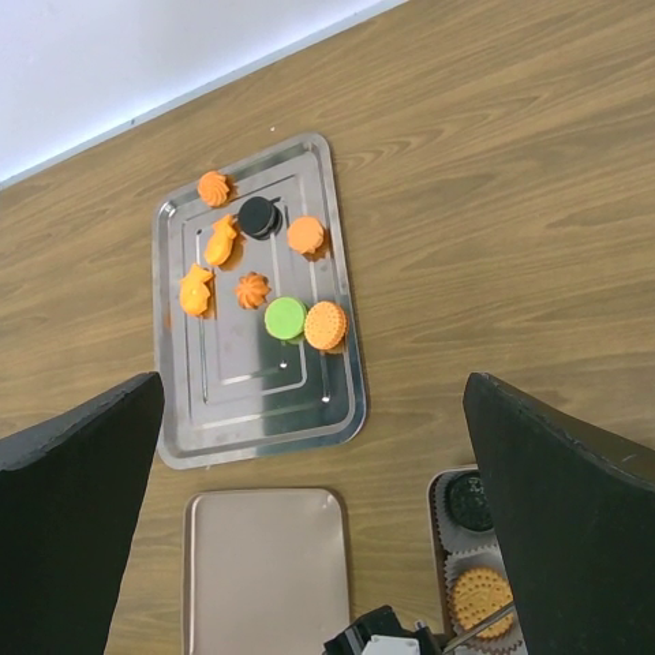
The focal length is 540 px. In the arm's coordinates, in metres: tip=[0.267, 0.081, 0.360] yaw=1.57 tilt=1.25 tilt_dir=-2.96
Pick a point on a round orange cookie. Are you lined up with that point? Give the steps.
Round orange cookie: pixel (325, 321)
Going straight down, the gripper lands at: (511, 463)
Error right in the image ≈ -0.155 m
Error up in the image ≈ 0.140 m
Image right, in the arm's axes = (cos(yaw), sin(yaw)) = (cos(1.57), sin(1.57)) = (0.001, 1.000)
Image up, in the arm's axes = (-sin(yaw), cos(yaw)) = (-1.000, 0.001)
Move = error right * image right + error up * image up = -0.155 * (0.001, 1.000) + 0.140 * (-1.000, 0.001) = (-0.140, -0.155) m
New position = tip + move = (0.267, 0.081) + (-0.140, -0.155) = (0.127, -0.074) m
Distance to move = sqrt((-0.140)^2 + (-0.155)^2) = 0.209 m
Lined up (within 0.02 m)? 0.209 >= 0.02, so no
